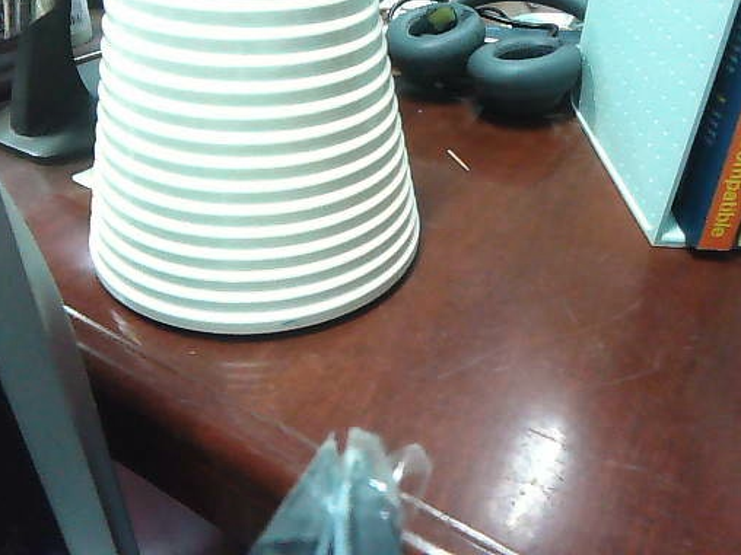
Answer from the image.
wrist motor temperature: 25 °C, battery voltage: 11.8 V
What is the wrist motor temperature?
The wrist motor temperature is 25 °C.
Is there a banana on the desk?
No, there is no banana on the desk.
Which way, and how far, should the hand shift sideways to be centered on the white ribbed cone at column 253, row 91 (centimeters)?
5.2 cm left
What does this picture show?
It shows a shiny reddish-brown desk with a white ribbed object, a pair of dark headphones and a light teal holder with books.
What's the approach distance from the fingertips to the white ribbed cone at column 253, row 91 (centimeters)?
18.8 cm
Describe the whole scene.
A white, ribbed, tapered object stands on a glossy reddish-brown wooden desk. Dark headphones lie behind it, and a pale teal holder with books is on the right. The tip of a gripper that looks wrapped in clear plastic shows at the bottom, and a grey panel edge is on the left.
